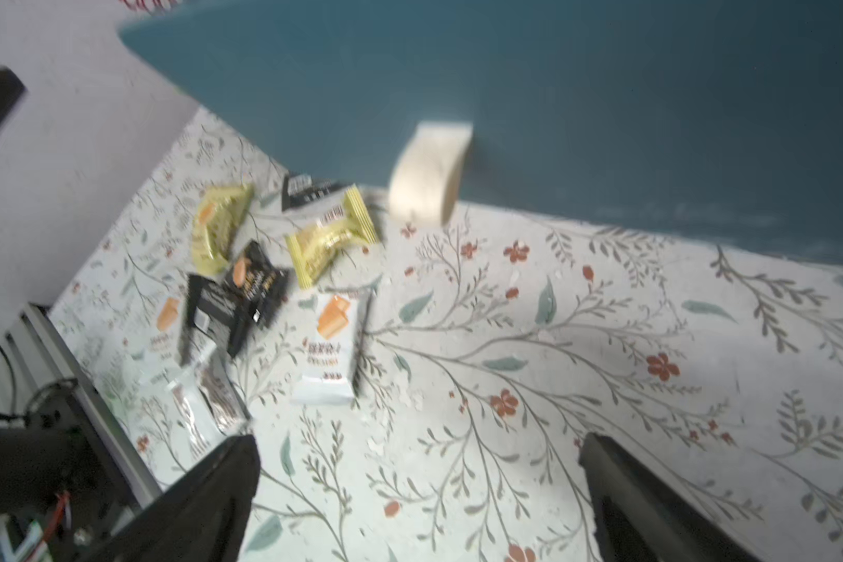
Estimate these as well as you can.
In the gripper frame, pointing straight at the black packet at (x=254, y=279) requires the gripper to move down.
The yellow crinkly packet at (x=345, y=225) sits 29 centimetres from the camera.
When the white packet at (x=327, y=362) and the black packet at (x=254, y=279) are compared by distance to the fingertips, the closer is the white packet.
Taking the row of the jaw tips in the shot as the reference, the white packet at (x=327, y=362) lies above it.
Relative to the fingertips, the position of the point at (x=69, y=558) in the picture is lower.
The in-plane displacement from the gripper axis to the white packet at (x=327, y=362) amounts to 7 centimetres to the left and 9 centimetres down.
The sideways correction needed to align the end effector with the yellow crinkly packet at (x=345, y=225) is 6 centimetres to the left.
